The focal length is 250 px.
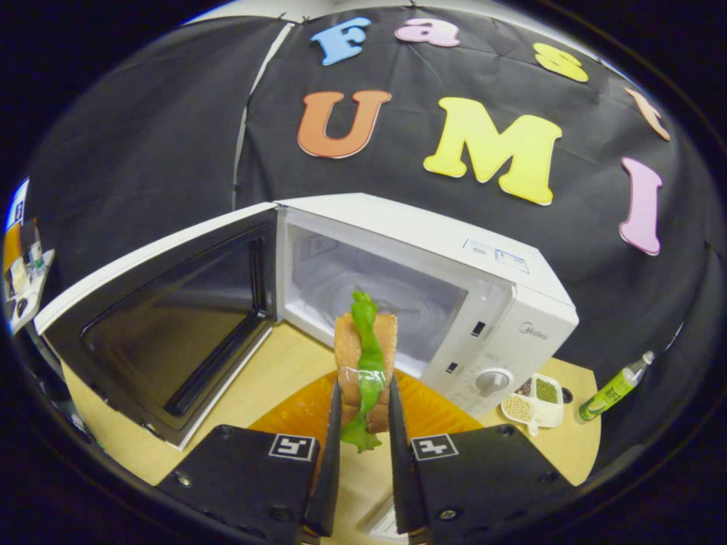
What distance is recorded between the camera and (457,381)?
0.263 metres

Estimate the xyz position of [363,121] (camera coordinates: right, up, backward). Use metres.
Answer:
(0.005, 0.509, -0.591)

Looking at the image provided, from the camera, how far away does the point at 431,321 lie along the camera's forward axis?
1.454 ft

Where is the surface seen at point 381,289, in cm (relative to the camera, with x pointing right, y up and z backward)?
(4.0, -4.3, -53.6)

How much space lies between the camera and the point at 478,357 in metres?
0.240

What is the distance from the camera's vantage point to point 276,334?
0.429 meters

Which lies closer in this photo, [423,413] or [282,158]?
[423,413]

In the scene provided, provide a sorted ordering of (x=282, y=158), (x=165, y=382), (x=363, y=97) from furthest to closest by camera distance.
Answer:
1. (x=282, y=158)
2. (x=363, y=97)
3. (x=165, y=382)

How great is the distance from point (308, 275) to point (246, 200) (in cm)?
61.8

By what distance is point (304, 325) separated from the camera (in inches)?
16.95

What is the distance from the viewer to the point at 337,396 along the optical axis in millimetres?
107

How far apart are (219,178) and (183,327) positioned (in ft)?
2.367

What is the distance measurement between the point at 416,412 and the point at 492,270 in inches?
8.05

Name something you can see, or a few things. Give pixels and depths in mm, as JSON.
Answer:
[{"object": "brown bread-and-green-lettuce sandwich", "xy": [363, 354], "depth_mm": 120}]

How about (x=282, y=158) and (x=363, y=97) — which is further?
(x=282, y=158)

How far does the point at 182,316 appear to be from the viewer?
22.0 cm

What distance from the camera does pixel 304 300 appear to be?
0.476 metres

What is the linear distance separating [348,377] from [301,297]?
37.8 centimetres
